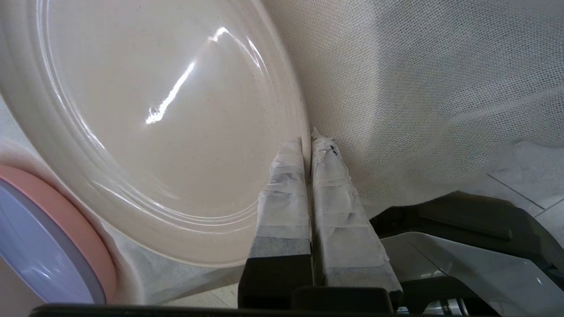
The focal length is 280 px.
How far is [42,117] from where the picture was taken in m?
0.20

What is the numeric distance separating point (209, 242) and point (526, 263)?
1.374 ft

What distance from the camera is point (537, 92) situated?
0.10m

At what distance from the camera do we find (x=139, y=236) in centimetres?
21.2

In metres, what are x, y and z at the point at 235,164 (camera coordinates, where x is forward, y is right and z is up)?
(0.175, -0.030, -0.003)

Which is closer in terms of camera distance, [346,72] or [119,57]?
[346,72]

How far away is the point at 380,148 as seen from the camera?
120 millimetres

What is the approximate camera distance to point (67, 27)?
0.18 meters

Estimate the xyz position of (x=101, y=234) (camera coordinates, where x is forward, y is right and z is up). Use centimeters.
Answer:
(26.0, -16.8, -6.9)

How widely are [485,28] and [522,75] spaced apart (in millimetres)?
23

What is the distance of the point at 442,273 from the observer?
1.364 feet

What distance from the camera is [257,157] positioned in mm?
164

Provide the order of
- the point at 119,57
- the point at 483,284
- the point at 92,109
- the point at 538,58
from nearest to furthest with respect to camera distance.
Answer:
the point at 538,58 → the point at 119,57 → the point at 92,109 → the point at 483,284

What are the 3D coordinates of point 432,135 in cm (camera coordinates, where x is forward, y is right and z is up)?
(12.0, 6.3, 1.0)

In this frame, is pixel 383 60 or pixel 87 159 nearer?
pixel 383 60

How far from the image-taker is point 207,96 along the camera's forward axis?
0.16 meters

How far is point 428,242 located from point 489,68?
36.0 cm

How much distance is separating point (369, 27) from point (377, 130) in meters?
0.04

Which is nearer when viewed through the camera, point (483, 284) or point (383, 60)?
point (383, 60)

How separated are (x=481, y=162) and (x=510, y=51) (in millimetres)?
51

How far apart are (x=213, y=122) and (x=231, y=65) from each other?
38 mm

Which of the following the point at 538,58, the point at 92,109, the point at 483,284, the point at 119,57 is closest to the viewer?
the point at 538,58

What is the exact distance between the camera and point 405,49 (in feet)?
0.33
